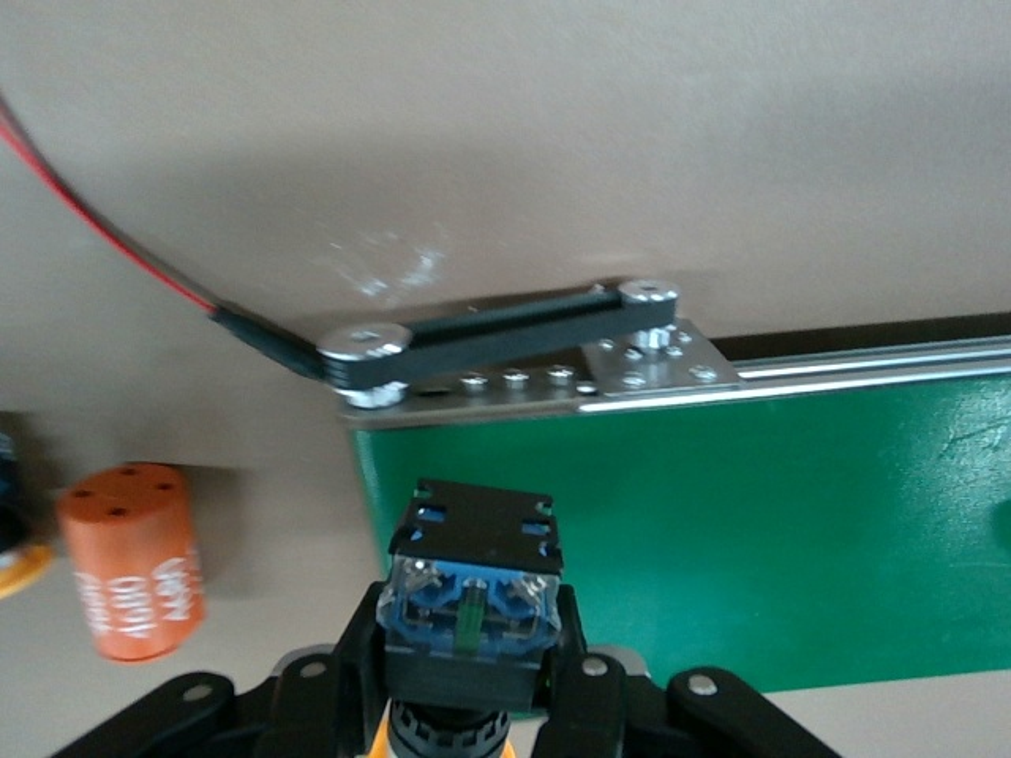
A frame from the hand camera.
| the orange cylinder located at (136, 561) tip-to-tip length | 9.0 centimeters. |
